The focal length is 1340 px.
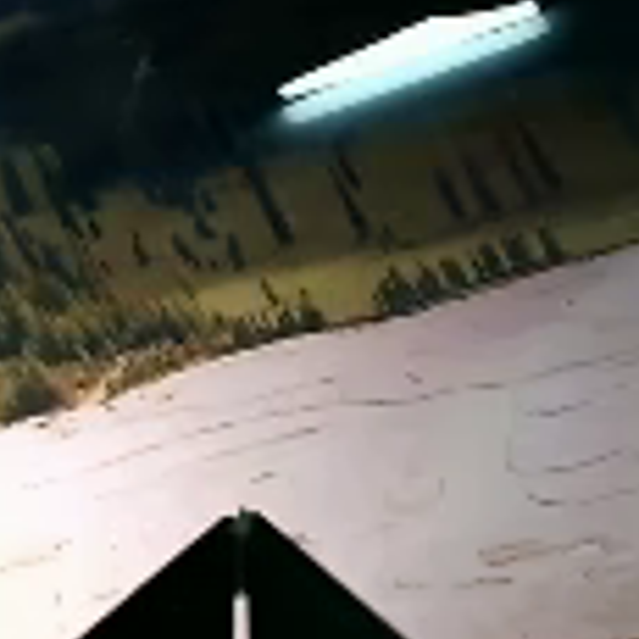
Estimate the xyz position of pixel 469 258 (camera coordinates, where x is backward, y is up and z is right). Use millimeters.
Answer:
(-785, 35, 86)

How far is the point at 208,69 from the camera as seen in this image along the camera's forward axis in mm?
737

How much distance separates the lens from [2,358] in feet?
1.976

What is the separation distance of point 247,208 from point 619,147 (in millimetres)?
301

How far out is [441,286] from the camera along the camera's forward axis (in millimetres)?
766

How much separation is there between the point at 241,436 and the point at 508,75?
0.337 meters

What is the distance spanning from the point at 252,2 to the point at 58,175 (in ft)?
0.600

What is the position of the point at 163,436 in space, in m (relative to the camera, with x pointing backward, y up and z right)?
(-0.630, -0.055, -0.074)

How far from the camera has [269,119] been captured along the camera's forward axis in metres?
0.745

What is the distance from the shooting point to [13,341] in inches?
23.98

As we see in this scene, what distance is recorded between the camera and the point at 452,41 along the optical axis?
33.37 inches

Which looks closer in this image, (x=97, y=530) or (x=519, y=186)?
(x=97, y=530)

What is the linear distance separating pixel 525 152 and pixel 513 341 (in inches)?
5.30

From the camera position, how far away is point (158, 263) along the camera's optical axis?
669mm

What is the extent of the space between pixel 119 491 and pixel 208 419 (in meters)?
0.064

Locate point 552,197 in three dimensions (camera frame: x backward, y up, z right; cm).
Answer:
(-84.4, 7.5, 14.3)

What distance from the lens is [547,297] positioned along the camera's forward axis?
2.646ft

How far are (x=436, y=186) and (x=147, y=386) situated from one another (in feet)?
0.797

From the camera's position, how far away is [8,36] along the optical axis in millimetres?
678
